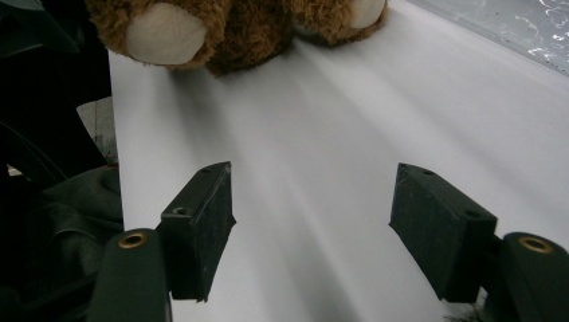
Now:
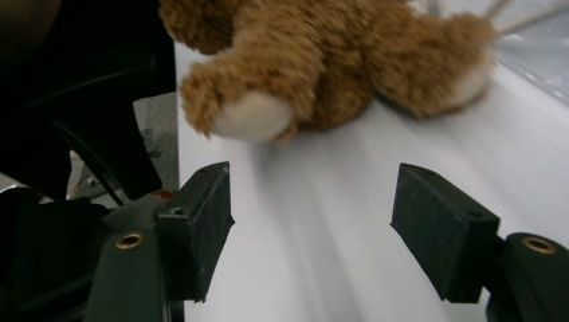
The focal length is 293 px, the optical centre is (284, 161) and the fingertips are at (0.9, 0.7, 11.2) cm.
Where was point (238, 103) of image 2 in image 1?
[146, 13]
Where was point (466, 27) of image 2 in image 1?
out of view
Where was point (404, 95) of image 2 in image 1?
[310, 17]
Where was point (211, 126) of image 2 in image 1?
[123, 39]
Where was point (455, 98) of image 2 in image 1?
[357, 18]
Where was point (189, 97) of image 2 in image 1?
[97, 9]
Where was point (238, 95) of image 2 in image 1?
[145, 5]
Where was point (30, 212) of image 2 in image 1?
out of view
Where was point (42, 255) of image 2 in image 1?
out of view
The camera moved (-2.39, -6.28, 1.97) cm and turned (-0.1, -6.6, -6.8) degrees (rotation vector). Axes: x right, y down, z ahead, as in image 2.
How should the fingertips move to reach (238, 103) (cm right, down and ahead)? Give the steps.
Match in image 1: (146, 13)
Lens distortion: small
Corrected for the turn = (146, 13) rotated by (0.1, 6.6, 6.8) degrees = (202, 6)
Disparity in y = 6 − 103 = -97 px
Pixels from centre = 6 − 161 = -155 px
Depth = (focal length × move down − pixels from centre × move ahead) ÷ disparity = (293 × (-6.28) − (-155) × 1.97) ÷ (-97) = (-1840.04 − (-305.35)) ÷ (-97) = -1534.69 ÷ (-97) = 15.8 cm
Right of the camera = (x − centre x) × depth ÷ focal length = (238 − 284) × 15.8 ÷ 293 = -2.5 cm
Down from the camera = (y − centre y) × depth ÷ focal length = (103 − 161) × 15.8 ÷ 293 = -3.1 cm
From the fingertips = (right, down, depth) − fingertips = (-2.5, -3.1, 15.8) − (0.9, 0.7, 11.2) = (-3.4, -3.8, 4.6) cm
Between the fingers? no
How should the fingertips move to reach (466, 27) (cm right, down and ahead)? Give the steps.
Match in image 1: out of view, so can't triangulate
Depth by eye ≈ 19.1 cm
Right of the camera ≈ 12.0 cm
Down from the camera ≈ -8.8 cm
From the fingertips = (right, down, depth) − fingertips = (12.0, -8.8, 19.1) − (0.9, 0.7, 11.2) = (11.1, -9.5, 7.9) cm
Between the fingers? no
